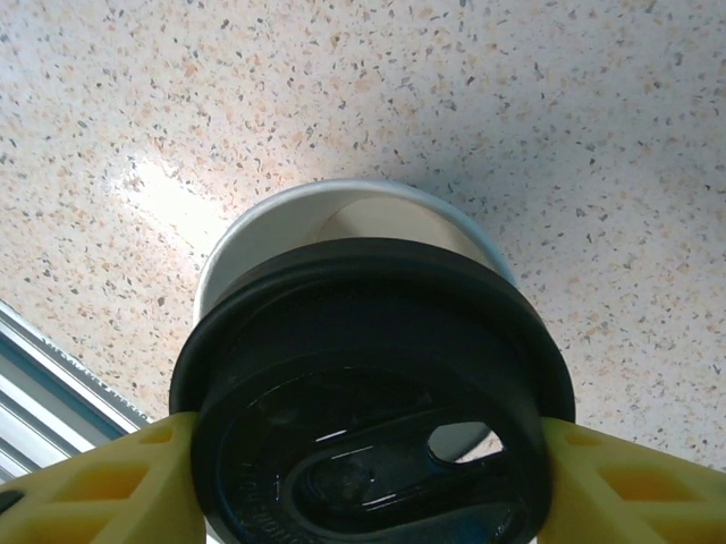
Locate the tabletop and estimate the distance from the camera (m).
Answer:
(170, 193), 0.206 m

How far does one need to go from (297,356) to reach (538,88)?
158 millimetres

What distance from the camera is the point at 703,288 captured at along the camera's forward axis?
18.9 cm

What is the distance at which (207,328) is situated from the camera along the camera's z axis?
84 millimetres

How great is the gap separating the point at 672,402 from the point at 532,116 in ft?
0.483

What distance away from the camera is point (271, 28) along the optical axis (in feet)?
0.595

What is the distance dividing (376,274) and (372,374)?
0.056 ft

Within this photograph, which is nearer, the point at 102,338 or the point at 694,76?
the point at 694,76

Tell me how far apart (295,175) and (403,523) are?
0.493ft

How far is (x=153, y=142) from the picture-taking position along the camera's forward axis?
0.658 ft

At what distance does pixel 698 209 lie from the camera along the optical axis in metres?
0.180

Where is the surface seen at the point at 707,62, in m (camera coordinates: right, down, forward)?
(0.129, -0.081, 0.166)

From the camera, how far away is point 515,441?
7.3 centimetres

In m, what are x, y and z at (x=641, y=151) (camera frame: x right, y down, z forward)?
(0.111, -0.050, 0.177)

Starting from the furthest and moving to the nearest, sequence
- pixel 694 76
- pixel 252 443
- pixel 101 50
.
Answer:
pixel 101 50
pixel 694 76
pixel 252 443

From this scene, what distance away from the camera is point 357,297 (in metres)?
0.078

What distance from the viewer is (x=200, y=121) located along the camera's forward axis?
195 mm

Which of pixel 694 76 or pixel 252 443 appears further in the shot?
pixel 694 76
